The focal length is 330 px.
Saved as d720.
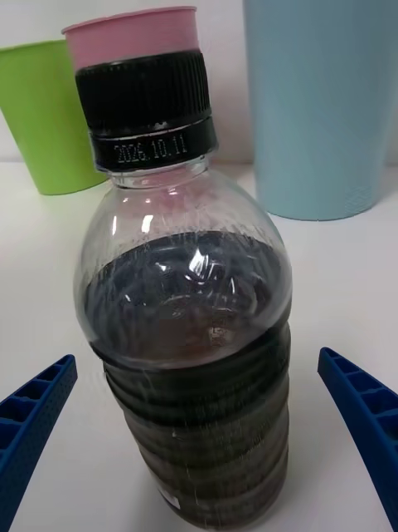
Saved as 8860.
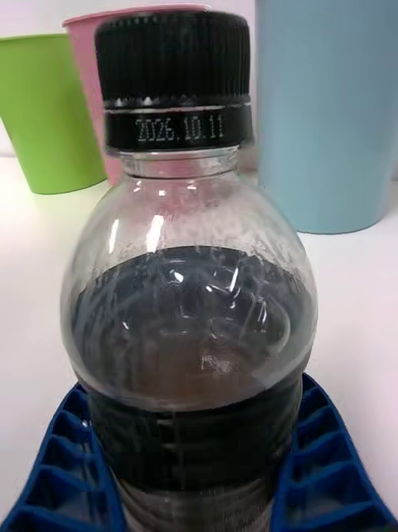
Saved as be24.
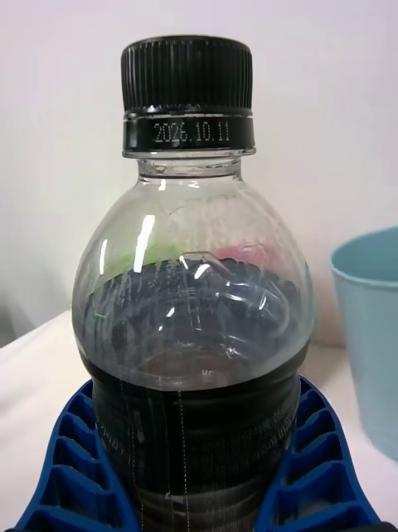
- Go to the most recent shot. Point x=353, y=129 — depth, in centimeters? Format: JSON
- {"value_cm": 41.4}
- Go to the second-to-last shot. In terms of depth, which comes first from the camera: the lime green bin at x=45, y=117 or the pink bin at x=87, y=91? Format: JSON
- {"value": "pink bin"}
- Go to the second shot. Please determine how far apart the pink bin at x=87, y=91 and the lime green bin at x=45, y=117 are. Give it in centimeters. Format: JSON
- {"value_cm": 16.3}
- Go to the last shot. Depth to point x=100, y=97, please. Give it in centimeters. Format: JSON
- {"value_cm": 66.3}
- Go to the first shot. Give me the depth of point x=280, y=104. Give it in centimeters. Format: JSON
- {"value_cm": 31.8}
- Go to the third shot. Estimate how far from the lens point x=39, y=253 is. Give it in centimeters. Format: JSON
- {"value_cm": 115.6}
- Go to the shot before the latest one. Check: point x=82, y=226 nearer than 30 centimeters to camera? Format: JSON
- {"value": false}
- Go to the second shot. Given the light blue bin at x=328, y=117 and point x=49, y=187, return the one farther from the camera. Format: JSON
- {"value": "point x=49, y=187"}
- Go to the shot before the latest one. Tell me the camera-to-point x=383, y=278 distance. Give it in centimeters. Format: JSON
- {"value_cm": 28.7}
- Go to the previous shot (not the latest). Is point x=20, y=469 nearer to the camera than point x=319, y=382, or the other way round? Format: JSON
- {"value": "point x=20, y=469"}
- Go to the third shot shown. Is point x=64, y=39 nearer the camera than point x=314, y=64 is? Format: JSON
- {"value": false}
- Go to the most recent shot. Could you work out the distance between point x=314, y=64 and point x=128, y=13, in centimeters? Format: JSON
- {"value_cm": 33.8}
